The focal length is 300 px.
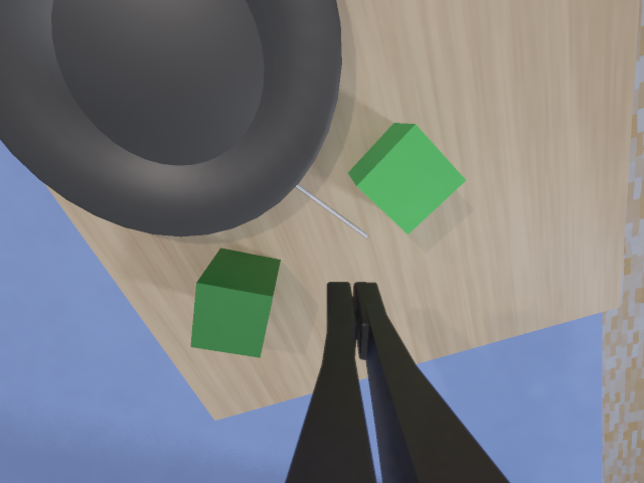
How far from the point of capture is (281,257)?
214 mm

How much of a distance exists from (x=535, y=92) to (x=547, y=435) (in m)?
0.328

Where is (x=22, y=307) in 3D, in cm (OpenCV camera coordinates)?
(-22.5, 5.0, 22.3)

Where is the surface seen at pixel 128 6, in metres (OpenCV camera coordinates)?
(-0.099, -0.120, 0.152)

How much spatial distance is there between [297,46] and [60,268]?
0.719 ft

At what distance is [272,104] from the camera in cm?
16.9

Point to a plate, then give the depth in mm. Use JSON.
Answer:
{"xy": [169, 104], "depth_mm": 170}

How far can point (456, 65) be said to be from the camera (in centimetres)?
17.1

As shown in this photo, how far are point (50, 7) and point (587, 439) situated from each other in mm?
545

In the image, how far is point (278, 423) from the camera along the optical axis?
281 mm

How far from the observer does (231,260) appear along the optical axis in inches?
7.77

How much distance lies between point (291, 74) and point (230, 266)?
0.118 metres

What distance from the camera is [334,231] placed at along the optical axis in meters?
0.208

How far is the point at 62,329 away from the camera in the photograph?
232 mm

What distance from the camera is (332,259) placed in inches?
8.49

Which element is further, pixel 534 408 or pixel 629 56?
pixel 534 408

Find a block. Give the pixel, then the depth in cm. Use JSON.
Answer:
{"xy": [406, 175], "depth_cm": 15.3}

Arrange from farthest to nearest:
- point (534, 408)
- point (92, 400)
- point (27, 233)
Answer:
point (534, 408), point (92, 400), point (27, 233)

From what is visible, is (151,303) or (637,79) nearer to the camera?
(151,303)
